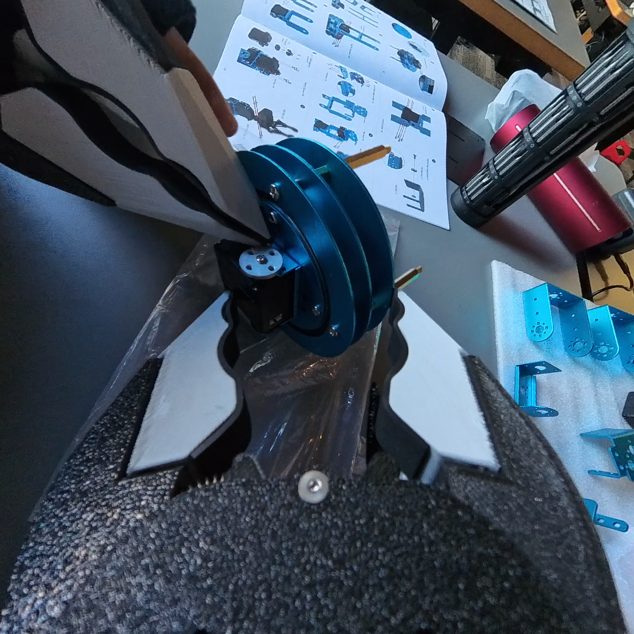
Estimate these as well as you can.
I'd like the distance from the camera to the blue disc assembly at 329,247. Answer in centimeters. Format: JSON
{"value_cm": 10.8}
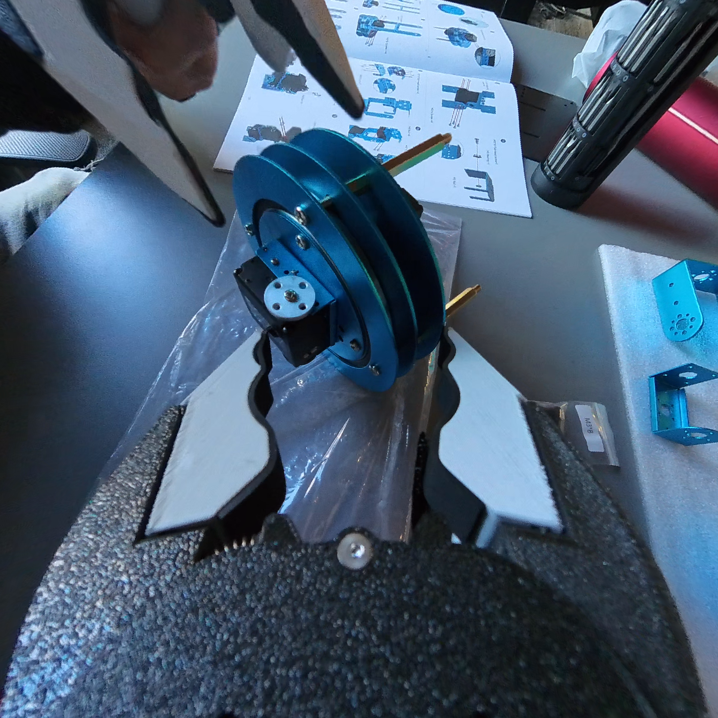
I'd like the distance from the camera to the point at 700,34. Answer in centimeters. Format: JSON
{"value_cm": 17.8}
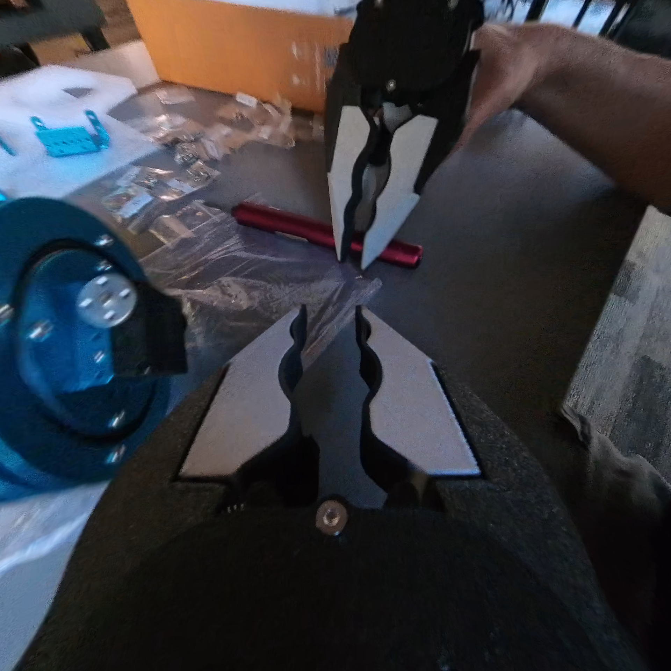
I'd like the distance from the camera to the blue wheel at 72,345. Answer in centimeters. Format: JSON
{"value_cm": 10.6}
